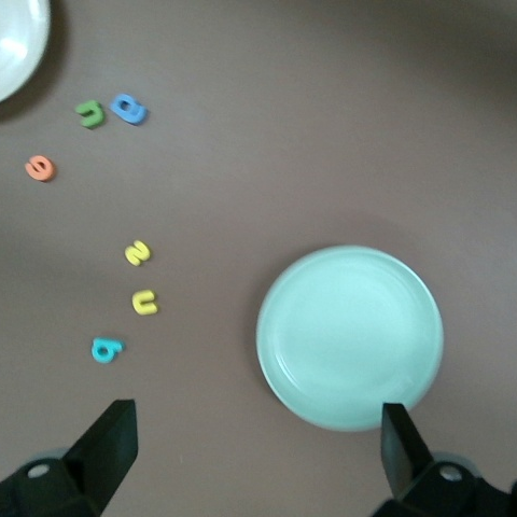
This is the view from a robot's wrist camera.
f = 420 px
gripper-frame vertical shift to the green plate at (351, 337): down by 0.062 m
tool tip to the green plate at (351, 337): 0.314 m
